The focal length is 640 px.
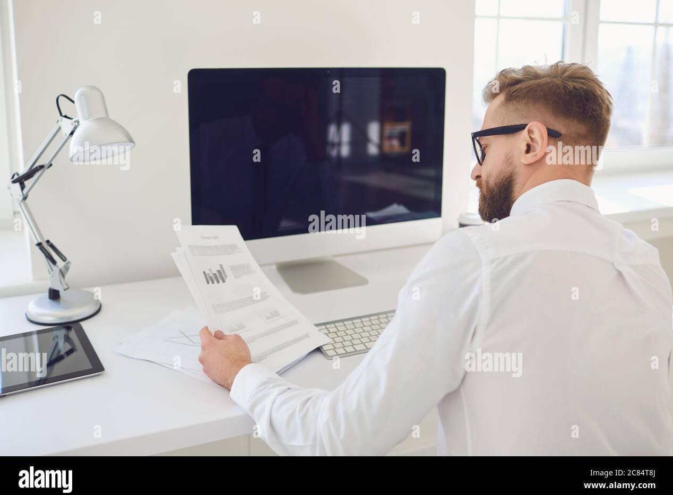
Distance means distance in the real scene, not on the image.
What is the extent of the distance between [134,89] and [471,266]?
1135mm

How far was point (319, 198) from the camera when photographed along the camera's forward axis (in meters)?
1.67

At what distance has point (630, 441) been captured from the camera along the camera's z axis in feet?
2.92

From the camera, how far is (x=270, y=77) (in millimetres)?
1529

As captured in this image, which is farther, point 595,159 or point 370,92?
point 370,92

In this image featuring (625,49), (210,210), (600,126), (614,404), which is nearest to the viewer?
(614,404)

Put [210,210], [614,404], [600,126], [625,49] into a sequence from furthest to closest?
[625,49], [210,210], [600,126], [614,404]

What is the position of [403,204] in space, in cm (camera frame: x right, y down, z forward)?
(19, -12, 179)

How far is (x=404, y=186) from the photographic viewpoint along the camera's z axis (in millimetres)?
1778

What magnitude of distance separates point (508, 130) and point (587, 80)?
0.51 feet

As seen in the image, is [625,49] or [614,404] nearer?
[614,404]

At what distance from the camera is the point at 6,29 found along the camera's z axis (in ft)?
5.89

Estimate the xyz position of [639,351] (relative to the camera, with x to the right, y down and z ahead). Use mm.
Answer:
(422, 145, 885)

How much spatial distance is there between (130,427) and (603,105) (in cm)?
93

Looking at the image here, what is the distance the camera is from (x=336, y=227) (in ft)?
5.58

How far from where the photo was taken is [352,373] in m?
0.96

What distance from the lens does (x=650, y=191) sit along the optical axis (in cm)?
266

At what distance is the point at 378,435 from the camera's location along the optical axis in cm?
91

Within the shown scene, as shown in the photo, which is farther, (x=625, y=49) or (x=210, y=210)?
(x=625, y=49)

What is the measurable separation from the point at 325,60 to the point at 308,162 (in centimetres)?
41

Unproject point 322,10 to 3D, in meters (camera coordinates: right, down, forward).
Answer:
(-0.04, -0.68, 1.84)

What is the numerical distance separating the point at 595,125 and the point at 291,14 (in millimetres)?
1042

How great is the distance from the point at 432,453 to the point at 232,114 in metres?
1.28
